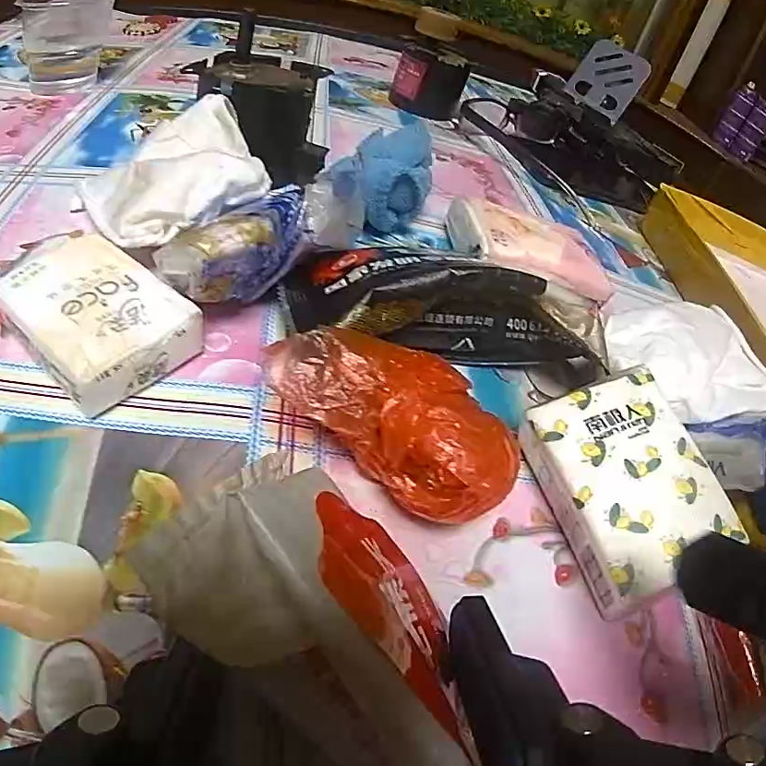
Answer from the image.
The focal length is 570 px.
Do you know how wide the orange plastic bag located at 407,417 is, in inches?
about 1.6 inches
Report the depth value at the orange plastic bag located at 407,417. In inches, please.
about 6.2 inches
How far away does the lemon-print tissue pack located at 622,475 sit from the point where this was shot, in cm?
about 16.1 centimeters
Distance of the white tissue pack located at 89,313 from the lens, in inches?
about 6.4 inches
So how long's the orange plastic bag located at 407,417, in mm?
about 75 millimeters
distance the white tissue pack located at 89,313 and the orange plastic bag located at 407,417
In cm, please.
about 10.3 centimeters
